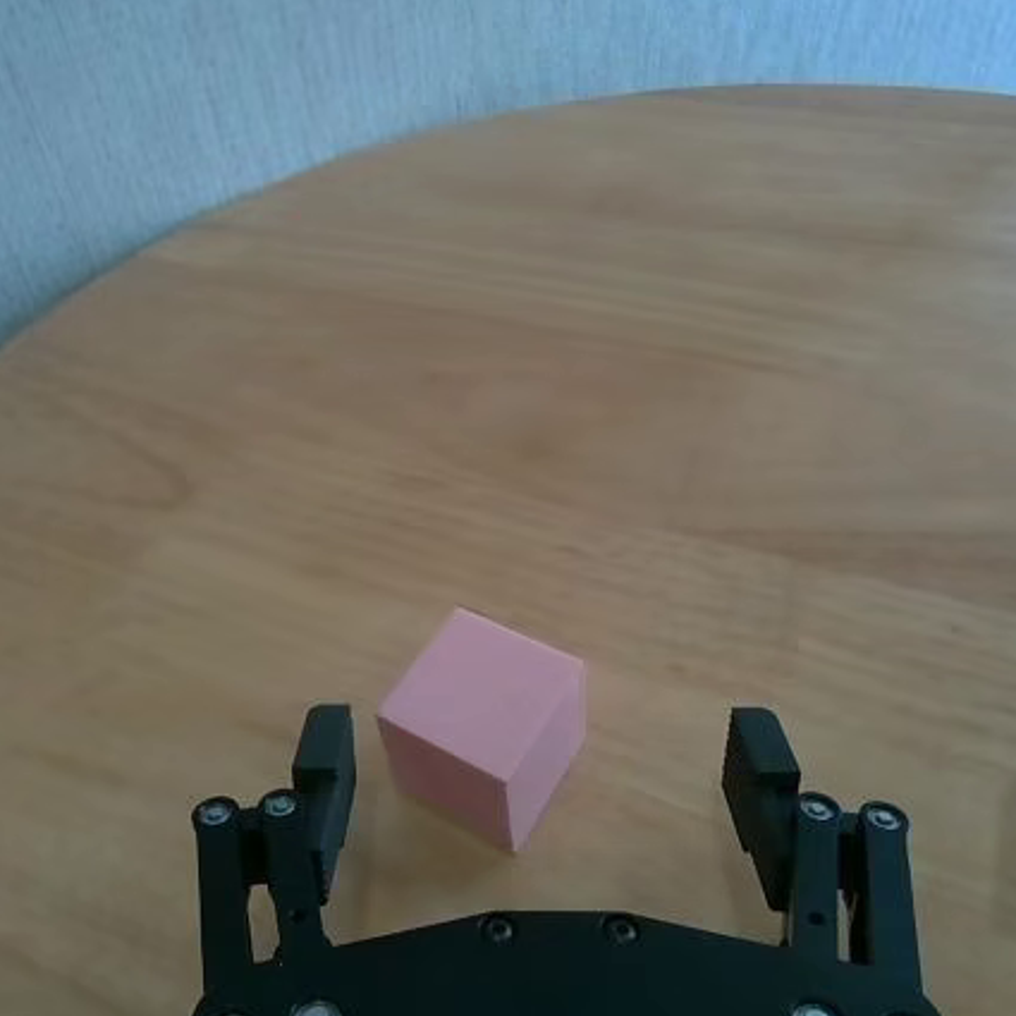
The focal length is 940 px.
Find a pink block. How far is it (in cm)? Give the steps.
Location: (479, 720)
Opposite edges: (434, 804), (532, 640)
Span in the image = √((532 - 434)² + (804 - 640)²) = 191 px
Actual span ≈ 3.9 cm
Distance = focal length × actual span / span in the image = 940 × 3.9 / 191 = 19.2 cm
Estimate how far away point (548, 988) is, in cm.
10.1
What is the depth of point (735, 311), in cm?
31.7
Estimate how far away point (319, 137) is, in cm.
41.2
